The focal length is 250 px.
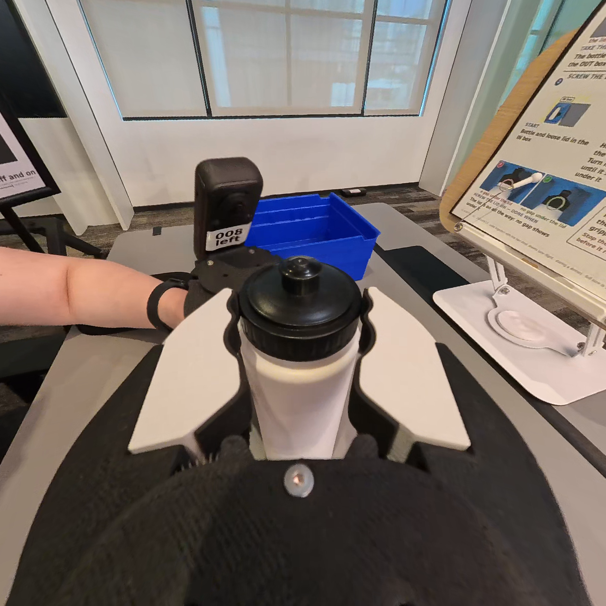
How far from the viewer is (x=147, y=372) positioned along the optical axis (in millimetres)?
79

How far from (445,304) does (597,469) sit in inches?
9.91

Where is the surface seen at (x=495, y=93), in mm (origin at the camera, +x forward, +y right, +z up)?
(2564, 1943, 2115)

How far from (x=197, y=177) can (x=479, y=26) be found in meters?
3.618

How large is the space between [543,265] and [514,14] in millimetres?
3595

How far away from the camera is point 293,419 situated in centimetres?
15.4

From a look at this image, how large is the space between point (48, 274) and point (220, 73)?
2696 millimetres

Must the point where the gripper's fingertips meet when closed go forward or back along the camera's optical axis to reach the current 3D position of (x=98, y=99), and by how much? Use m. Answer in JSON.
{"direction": "forward", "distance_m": 1.859}

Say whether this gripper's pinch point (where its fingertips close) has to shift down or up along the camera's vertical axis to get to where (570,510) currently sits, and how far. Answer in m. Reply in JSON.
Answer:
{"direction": "down", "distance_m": 0.197}

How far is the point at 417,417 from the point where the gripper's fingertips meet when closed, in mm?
92

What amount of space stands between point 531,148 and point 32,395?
3.088 ft

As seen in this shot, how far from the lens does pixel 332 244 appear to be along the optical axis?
40.7cm

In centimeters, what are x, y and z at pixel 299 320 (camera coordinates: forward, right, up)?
(11.5, -0.2, -0.8)

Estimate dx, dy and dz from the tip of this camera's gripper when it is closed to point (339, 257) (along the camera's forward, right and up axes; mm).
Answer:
(290, 64, 71)

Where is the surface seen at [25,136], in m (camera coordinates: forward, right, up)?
(0.641, -0.700, 0.420)

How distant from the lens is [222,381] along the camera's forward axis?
0.249 ft

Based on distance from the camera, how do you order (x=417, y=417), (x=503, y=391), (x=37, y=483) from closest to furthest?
(x=417, y=417) < (x=37, y=483) < (x=503, y=391)

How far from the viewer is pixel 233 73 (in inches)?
86.57

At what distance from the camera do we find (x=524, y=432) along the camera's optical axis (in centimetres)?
28.5

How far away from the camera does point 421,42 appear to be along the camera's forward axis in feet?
8.105

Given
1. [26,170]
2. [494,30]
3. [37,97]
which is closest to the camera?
[26,170]

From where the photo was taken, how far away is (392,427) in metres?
0.065

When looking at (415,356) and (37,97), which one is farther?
(37,97)

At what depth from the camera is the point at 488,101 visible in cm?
262.7

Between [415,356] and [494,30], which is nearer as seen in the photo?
[415,356]

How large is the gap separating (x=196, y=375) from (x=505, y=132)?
1.511 feet
